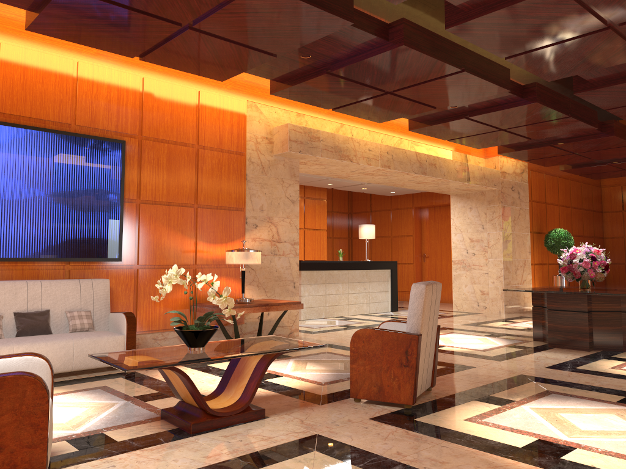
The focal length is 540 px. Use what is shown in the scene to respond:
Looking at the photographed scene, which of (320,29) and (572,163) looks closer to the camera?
(320,29)

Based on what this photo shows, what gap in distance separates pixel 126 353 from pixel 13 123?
3.31 m

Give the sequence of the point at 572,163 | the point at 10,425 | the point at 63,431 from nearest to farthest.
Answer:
1. the point at 10,425
2. the point at 63,431
3. the point at 572,163

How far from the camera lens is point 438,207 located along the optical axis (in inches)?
599

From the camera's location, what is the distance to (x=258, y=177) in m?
7.97

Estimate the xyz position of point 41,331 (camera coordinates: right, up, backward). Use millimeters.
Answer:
(-2704, -1180, -5390)

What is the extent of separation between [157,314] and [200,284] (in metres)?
3.29

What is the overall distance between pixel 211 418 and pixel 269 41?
350 centimetres

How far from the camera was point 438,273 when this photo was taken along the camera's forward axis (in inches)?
595

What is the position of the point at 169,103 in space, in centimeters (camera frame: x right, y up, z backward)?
(-186, 142, -702)

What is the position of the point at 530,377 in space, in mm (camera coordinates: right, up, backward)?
(2120, -1610, -5285)

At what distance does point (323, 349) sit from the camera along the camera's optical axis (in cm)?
698

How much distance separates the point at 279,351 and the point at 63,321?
295 centimetres

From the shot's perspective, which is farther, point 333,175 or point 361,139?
point 333,175

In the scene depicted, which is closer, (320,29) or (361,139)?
(320,29)

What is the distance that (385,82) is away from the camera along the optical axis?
21.4ft

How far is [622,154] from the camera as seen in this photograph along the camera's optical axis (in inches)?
430

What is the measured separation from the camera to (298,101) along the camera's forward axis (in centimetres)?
728

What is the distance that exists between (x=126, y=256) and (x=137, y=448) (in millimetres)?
3539

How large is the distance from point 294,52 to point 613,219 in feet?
47.6

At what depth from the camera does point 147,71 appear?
6862 mm

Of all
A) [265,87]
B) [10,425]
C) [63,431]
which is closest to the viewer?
[10,425]

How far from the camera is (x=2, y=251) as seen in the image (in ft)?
18.2
